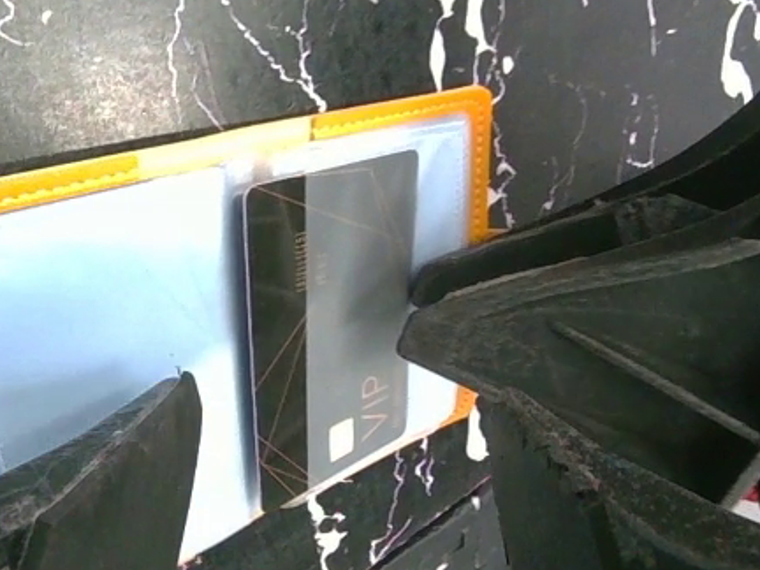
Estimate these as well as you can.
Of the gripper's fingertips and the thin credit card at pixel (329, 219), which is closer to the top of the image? The thin credit card at pixel (329, 219).
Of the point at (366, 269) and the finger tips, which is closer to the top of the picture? The point at (366, 269).
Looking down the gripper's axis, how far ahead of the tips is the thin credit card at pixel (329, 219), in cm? Roughly 4.8 centimetres.
